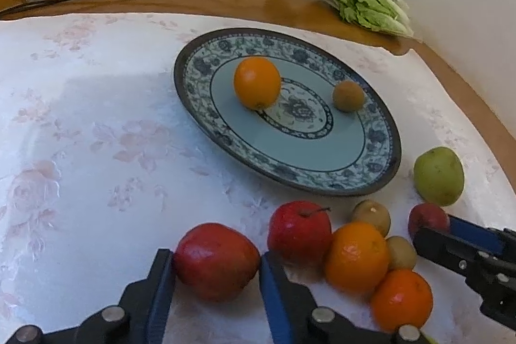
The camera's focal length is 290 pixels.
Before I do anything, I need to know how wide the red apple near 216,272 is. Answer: 3 centimetres
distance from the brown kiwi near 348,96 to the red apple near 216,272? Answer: 17 centimetres
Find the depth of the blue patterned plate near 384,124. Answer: 21 centimetres
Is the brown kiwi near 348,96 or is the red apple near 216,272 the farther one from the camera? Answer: The brown kiwi
